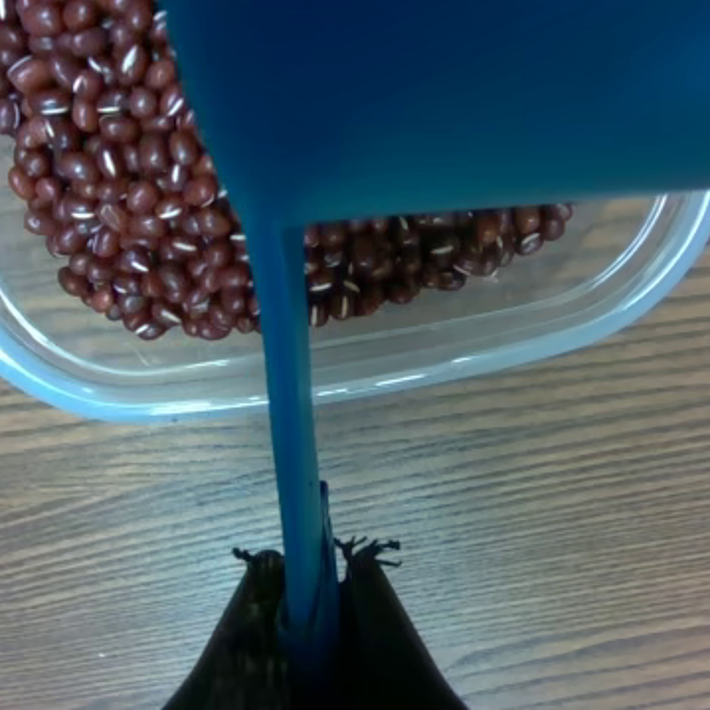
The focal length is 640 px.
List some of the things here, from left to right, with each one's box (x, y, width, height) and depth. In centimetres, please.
red bean: [6, 57, 47, 38]; 12.7 cm
red bean: [8, 166, 28, 36]; 14.1 cm
red bean: [24, 212, 33, 25]; 14.5 cm
red bean: [71, 26, 38, 33]; 12.4 cm
red bean: [99, 115, 39, 29]; 13.1 cm
red bean: [113, 44, 37, 43]; 12.5 cm
red bean: [138, 134, 32, 40]; 13.2 cm

